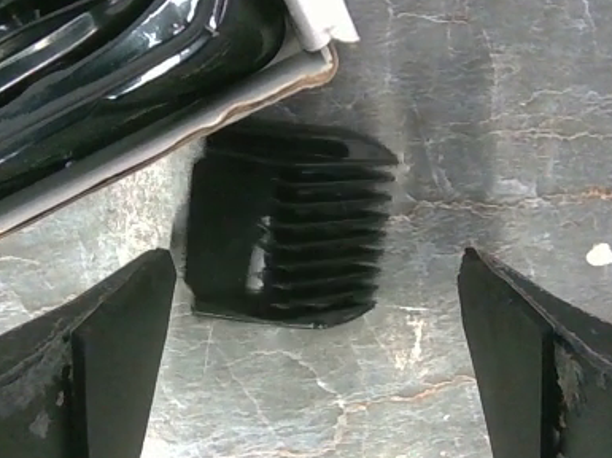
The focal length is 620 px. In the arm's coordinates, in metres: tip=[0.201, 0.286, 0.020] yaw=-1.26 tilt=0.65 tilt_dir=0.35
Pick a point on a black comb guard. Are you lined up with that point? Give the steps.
Black comb guard: at (290, 199)
Where the gripper would land if it went straight down: (316, 264)
Gap right in the picture ≈ -0.006 m
Gap up in the picture ≈ 0.017 m
Picture right, in the arm's axes = (cos(yaw), sin(yaw)) = (cos(-1.26), sin(-1.26)) = (0.306, -0.952)
Picture up, in the arm's axes = (-sin(yaw), cos(yaw)) = (0.952, 0.306)
Move = gap right × picture right + gap up × picture up = -0.006 × (0.306, -0.952) + 0.017 × (0.952, 0.306) = (0.014, 0.011) m
New position = tip + move = (0.201, 0.286) + (0.014, 0.011) = (0.215, 0.297) m
Distance to move = √(0.014² + 0.011²) = 0.018 m
Lined up (within 0.02 m)? 0.018 < 0.02, so yes
